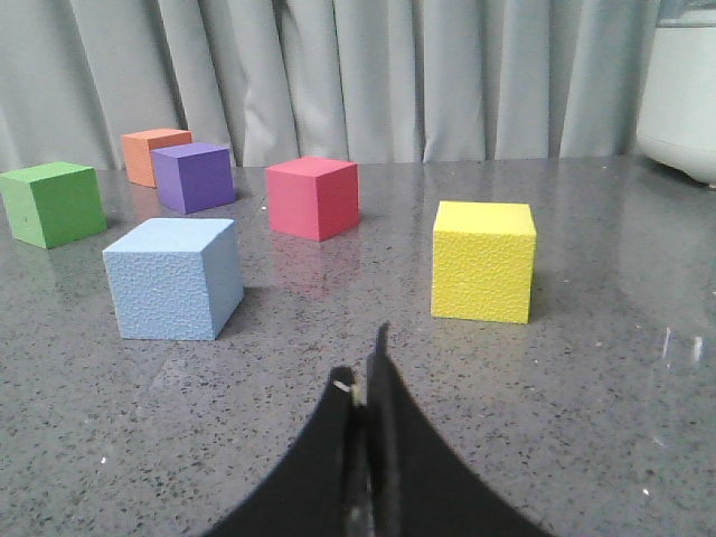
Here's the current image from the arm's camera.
1. Give the 3D distance separating the spot at pixel (571, 519) and the spot at pixel (275, 157).
(A) 25.2 inches
(B) 97.7 inches
(C) 62.2 inches
(D) 39.6 inches
(A)
2. What is the direct line distance between the spot at pixel (604, 363) and the spot at pixel (254, 367)?
(A) 7.6 inches
(B) 13.2 inches
(A)
3. I'd like to know the distance between the spot at pixel (679, 326) and the spot at pixel (279, 216).
(A) 21.6 inches
(B) 12.9 inches
(B)
4. distance camera the spot at pixel (571, 519)
(A) 2.4 inches
(B) 5.4 inches
(C) 3.6 inches
(D) 8.2 inches
(D)
5. ok so the spot at pixel (282, 420) and the spot at pixel (254, 367), which one is further away from the camera in this shot
(A) the spot at pixel (254, 367)
(B) the spot at pixel (282, 420)
(A)
6. In terms of depth, which comes first from the camera: the spot at pixel (275, 157) or the spot at pixel (279, 216)?
(A) the spot at pixel (275, 157)
(B) the spot at pixel (279, 216)
(B)
7. At what distance from the camera does the spot at pixel (604, 363) appear?
(A) 27.0 inches
(B) 17.9 inches
(C) 11.9 inches
(C)
8. i need the depth for the spot at pixel (679, 326)
(A) 27.7 inches
(B) 13.2 inches
(B)
